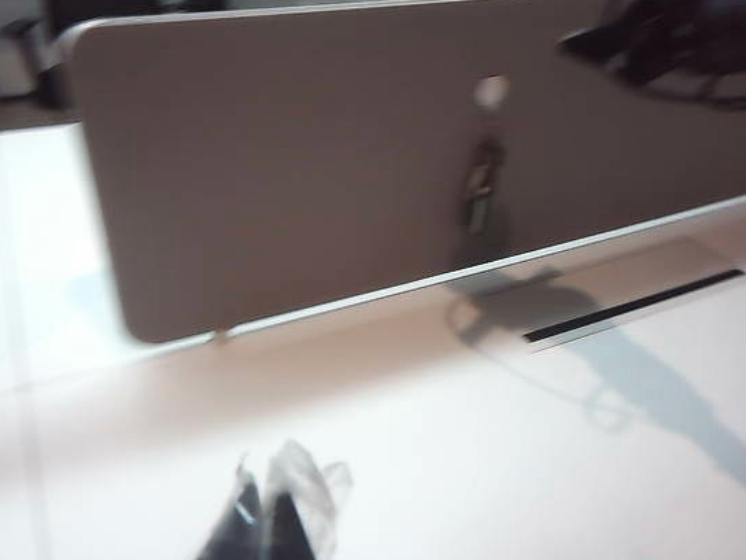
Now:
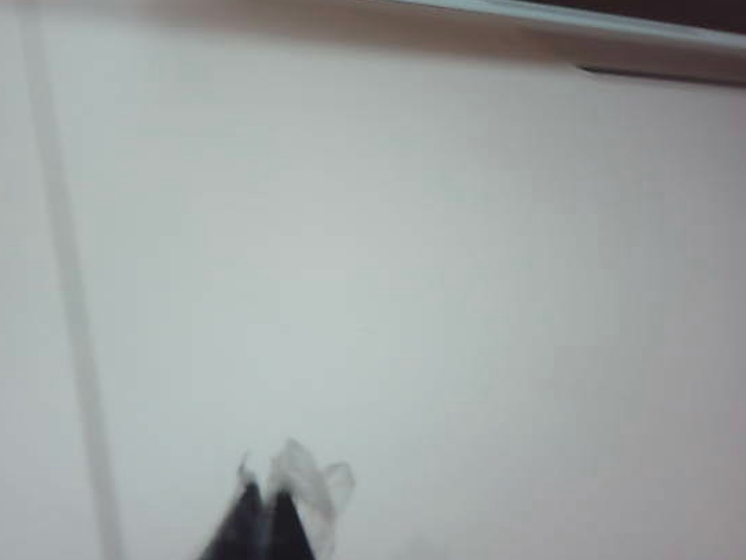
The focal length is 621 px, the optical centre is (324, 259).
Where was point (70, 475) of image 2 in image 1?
out of view
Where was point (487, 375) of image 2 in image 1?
out of view
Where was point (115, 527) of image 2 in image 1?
out of view
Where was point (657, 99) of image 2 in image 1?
[610, 359]
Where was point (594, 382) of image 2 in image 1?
out of view
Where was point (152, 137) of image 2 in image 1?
out of view
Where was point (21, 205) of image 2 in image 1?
out of view
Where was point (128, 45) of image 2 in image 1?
[120, 502]
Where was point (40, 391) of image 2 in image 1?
out of view
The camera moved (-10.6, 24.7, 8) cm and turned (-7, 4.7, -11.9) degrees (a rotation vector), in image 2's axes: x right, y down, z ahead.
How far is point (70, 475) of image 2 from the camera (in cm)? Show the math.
Same point in image 1: out of view, so can't triangulate
Depth ≈ 20.5 cm
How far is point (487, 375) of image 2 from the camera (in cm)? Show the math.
Same point in image 1: out of view, so can't triangulate
Depth ≈ 28.7 cm
